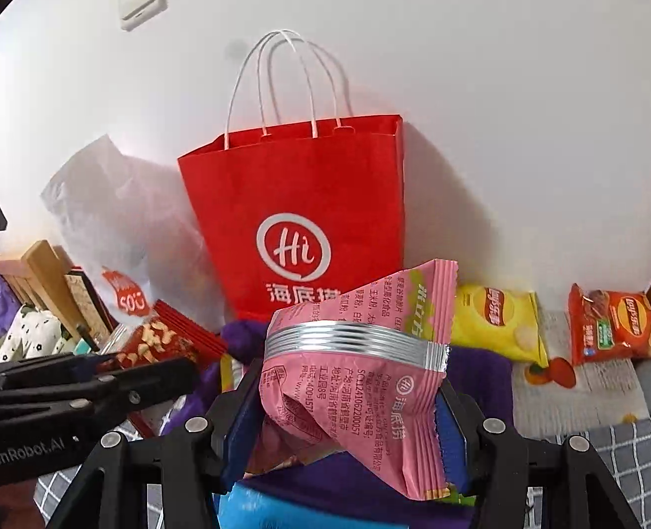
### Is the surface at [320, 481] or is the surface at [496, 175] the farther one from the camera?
the surface at [496, 175]

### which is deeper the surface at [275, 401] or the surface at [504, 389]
the surface at [504, 389]

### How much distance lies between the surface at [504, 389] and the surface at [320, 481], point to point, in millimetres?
220 millimeters

